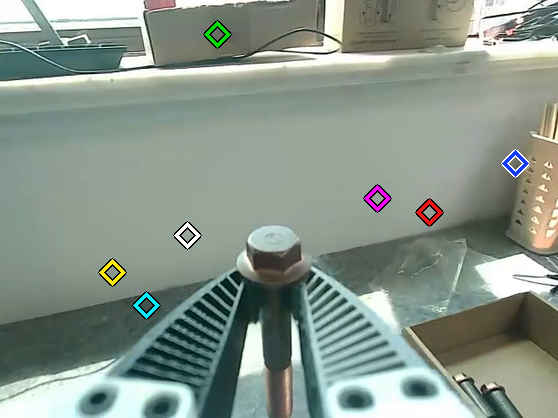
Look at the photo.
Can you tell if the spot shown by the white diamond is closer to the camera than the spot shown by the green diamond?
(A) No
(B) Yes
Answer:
(A)
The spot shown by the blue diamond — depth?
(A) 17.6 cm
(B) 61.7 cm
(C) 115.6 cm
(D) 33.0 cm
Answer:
(B)
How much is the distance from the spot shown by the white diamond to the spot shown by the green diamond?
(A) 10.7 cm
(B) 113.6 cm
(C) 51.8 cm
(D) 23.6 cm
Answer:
(D)
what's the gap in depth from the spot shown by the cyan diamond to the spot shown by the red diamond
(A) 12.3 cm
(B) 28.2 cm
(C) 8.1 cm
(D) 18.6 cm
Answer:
(A)
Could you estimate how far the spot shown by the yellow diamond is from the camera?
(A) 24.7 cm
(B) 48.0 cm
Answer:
(B)
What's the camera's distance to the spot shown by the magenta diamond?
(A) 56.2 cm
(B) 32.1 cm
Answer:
(A)
